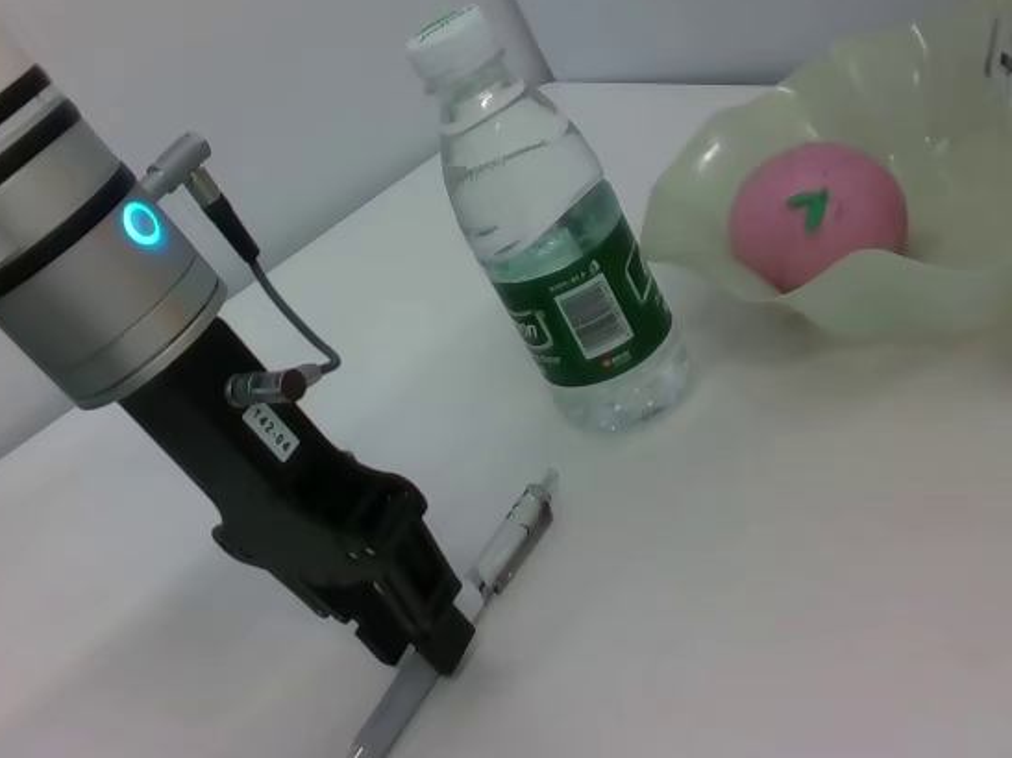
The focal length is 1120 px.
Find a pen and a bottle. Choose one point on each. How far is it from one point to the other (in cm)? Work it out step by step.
Pen: at (498, 553), depth ≈ 42.0 cm
Bottle: at (563, 257), depth ≈ 41.9 cm
Gap across the image ≈ 11.4 cm
Depth gap = 42.0 - 41.9 = 0.1 cm
Distance = √(gap across the image² + depth gap²) = √(11.4² + 0.1²) = 11.4 cm
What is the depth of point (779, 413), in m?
0.42
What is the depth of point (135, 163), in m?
0.81
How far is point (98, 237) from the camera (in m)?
0.30
